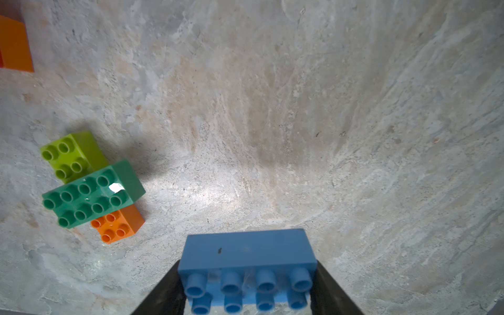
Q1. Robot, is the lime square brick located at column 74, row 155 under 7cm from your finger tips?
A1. No

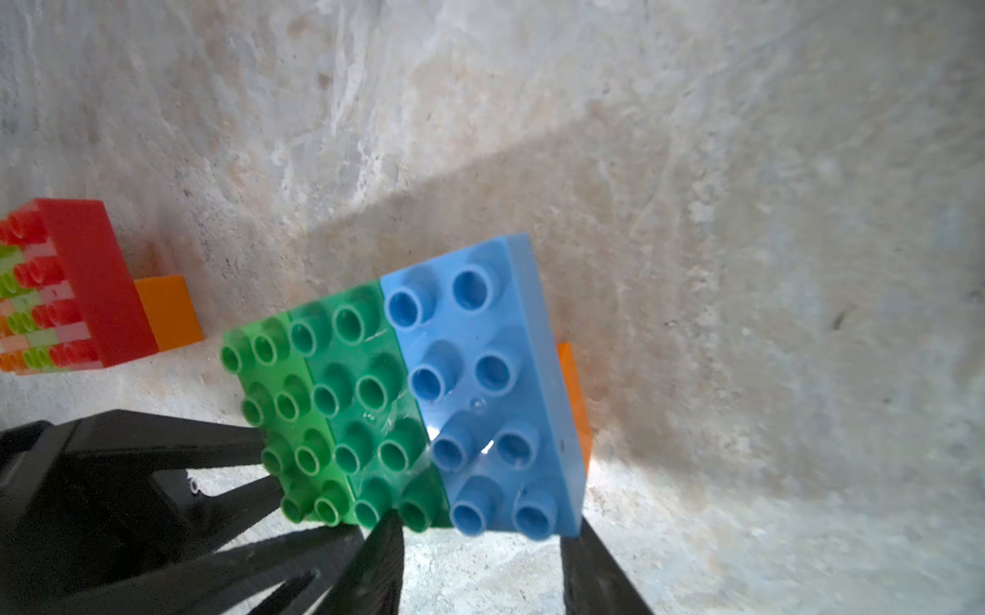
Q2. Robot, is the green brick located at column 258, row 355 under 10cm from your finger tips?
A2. Yes

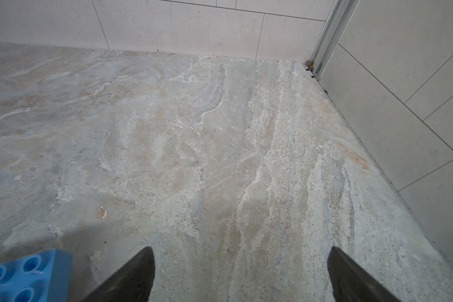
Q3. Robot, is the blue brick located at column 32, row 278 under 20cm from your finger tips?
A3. Yes

